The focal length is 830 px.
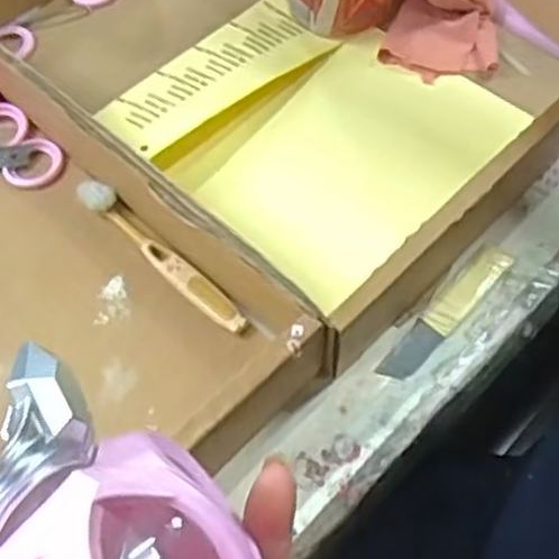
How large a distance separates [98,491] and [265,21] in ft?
1.408

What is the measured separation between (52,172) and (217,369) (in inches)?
7.03

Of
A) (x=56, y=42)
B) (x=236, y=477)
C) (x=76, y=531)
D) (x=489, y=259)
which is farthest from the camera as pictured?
(x=56, y=42)

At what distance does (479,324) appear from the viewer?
465 mm

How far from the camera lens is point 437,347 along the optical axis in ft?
1.500

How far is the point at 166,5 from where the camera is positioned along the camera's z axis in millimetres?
597

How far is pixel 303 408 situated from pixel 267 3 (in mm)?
304

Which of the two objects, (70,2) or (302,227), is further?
(70,2)

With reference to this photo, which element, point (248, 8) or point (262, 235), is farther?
point (248, 8)

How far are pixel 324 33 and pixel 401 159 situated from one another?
118mm

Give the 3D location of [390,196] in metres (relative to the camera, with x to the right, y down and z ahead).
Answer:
(0.068, -0.051, 0.503)

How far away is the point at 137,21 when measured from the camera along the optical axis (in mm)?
591

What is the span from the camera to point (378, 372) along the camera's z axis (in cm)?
45.1

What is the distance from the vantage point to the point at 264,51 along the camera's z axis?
0.553 metres

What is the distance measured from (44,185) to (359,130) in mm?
202

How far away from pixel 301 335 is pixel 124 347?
113mm

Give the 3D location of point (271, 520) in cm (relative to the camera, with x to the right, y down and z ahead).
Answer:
(-0.3, 7.5, 26.7)

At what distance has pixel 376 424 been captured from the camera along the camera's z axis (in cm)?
43.6

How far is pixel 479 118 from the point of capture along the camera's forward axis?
524 mm

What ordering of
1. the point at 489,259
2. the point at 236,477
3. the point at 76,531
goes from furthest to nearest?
the point at 489,259 → the point at 236,477 → the point at 76,531

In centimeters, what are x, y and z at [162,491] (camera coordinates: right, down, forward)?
(-3.2, 5.7, 23.1)

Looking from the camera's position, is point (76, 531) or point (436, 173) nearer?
point (76, 531)

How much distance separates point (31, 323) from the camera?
0.466m
